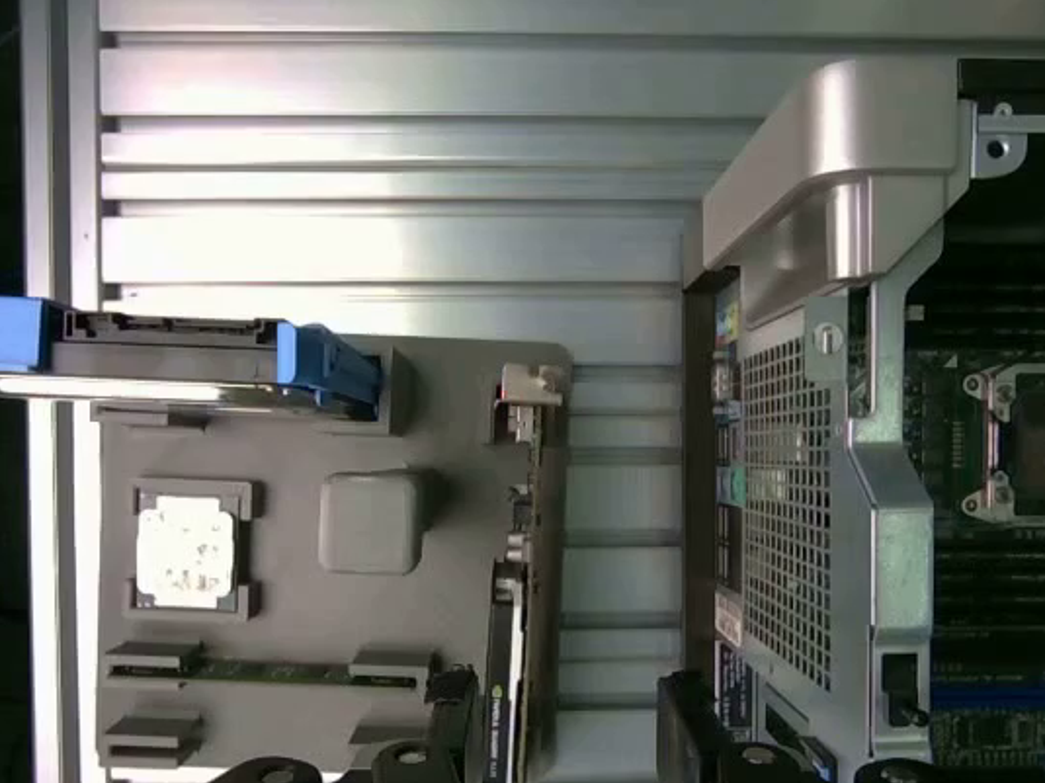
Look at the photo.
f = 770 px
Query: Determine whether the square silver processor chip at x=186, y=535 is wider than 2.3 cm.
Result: Yep.
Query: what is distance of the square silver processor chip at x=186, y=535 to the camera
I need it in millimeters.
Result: Around 346 mm.
